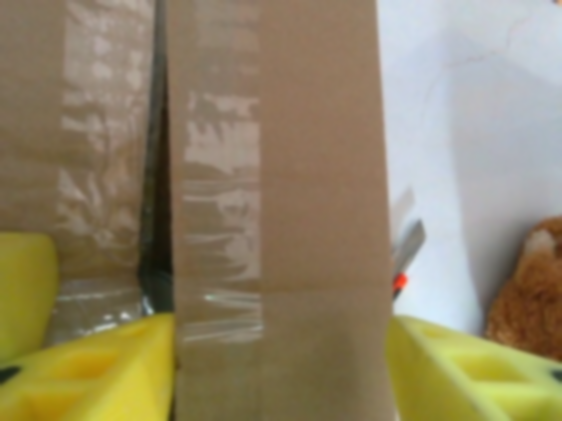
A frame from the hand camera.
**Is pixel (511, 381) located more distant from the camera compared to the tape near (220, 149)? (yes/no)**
No

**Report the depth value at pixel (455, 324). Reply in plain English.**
Looks like 327 millimetres.

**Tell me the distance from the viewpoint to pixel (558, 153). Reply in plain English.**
I'd say 396 millimetres.

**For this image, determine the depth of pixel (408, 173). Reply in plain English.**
It's about 316 millimetres away.

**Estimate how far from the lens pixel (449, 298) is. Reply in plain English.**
Somewhere near 325 millimetres.

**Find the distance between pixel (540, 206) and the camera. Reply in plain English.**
Roughly 380 millimetres.

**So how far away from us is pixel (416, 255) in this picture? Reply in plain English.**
Depth: 314 millimetres.

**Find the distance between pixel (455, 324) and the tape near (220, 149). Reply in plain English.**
My estimate is 324 millimetres.

